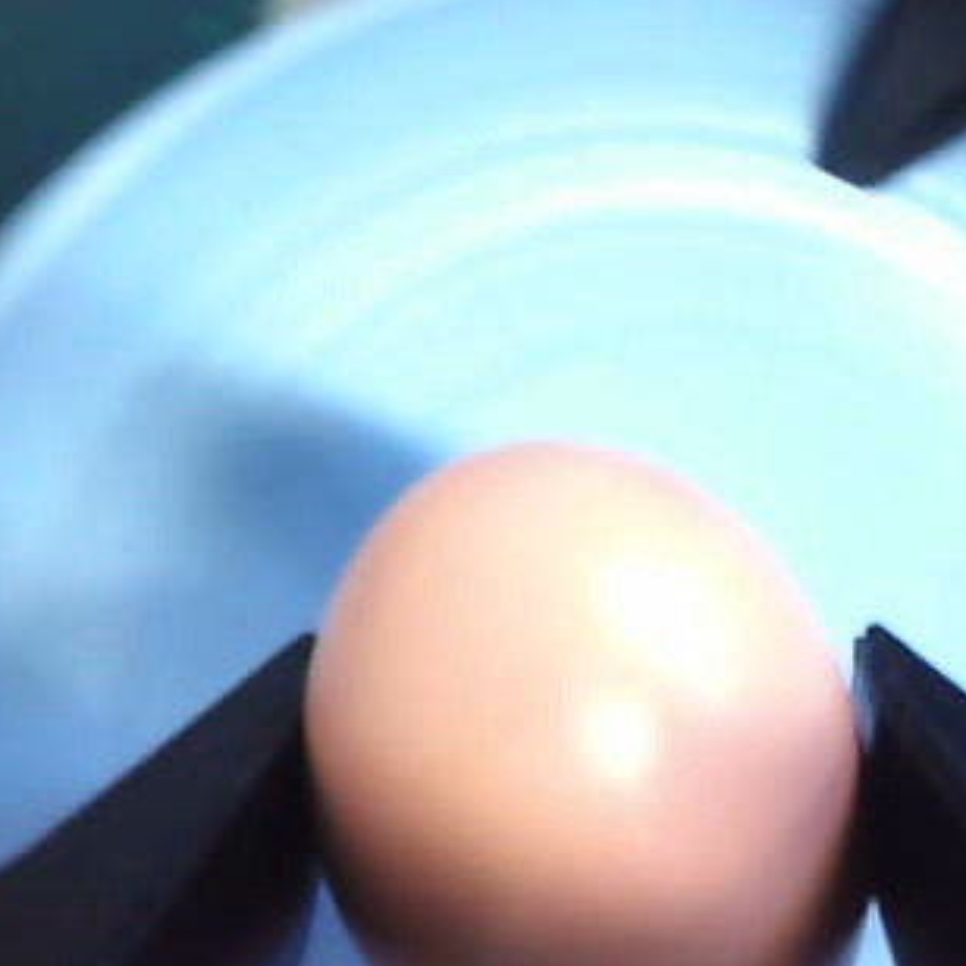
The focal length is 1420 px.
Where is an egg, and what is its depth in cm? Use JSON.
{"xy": [584, 741], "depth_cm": 9.6}
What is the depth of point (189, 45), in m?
0.294
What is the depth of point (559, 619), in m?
0.101
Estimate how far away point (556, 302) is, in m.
0.214
